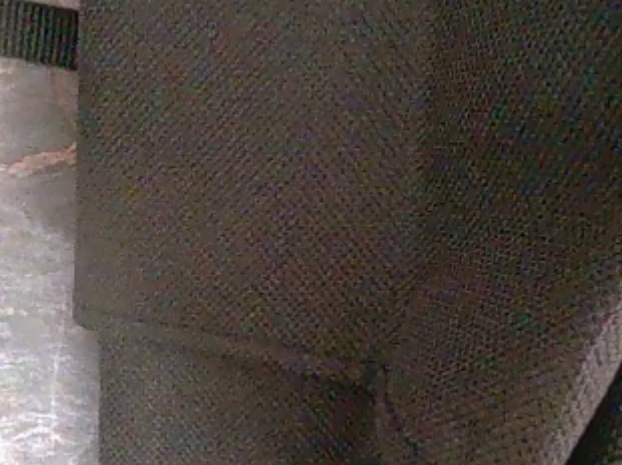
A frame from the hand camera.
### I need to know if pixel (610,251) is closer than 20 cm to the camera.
Yep

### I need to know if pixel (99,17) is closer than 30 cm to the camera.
Yep

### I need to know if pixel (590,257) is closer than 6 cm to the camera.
Nope

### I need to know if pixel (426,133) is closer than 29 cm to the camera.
Yep

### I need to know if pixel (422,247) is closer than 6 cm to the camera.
Nope

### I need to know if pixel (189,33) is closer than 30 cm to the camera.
Yep

